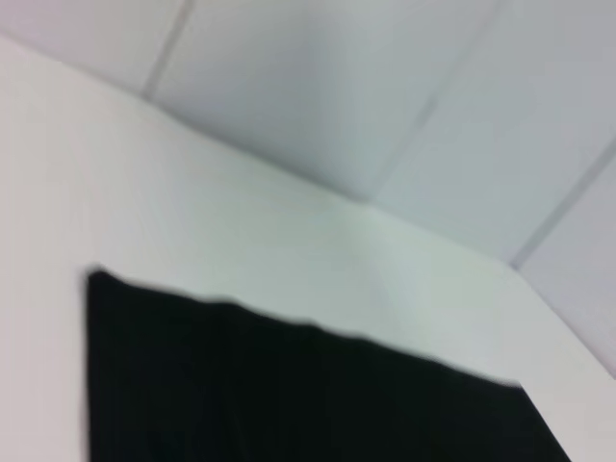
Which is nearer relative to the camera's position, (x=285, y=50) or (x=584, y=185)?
(x=285, y=50)

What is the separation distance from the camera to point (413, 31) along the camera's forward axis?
2.514ft

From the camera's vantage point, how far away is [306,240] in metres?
0.703

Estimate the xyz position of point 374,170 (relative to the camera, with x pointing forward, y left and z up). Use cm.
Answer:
(89.8, -11.3, 9.7)

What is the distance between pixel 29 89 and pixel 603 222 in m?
0.908

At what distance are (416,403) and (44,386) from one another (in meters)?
0.330

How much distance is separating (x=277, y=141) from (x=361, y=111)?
0.125 metres

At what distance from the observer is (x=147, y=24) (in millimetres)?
690

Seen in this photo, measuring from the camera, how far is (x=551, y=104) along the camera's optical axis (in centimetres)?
89.0

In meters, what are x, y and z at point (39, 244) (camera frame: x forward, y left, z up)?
(0.432, 0.191, -0.008)

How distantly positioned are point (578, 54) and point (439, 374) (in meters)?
0.532

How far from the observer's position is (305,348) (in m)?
0.512

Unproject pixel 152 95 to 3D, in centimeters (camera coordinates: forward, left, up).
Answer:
(74.8, 18.9, 17.6)

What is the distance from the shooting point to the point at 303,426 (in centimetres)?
42.9

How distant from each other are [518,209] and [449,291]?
10.18 inches

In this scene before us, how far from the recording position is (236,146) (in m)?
0.817

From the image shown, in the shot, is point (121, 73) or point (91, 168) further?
point (121, 73)

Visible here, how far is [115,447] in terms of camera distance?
12.98 inches

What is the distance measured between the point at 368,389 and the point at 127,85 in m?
0.475

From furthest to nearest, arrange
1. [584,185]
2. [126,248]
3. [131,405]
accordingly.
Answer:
1. [584,185]
2. [126,248]
3. [131,405]

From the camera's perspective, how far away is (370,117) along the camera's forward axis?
83.5cm

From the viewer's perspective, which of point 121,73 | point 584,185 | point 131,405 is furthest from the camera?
point 584,185
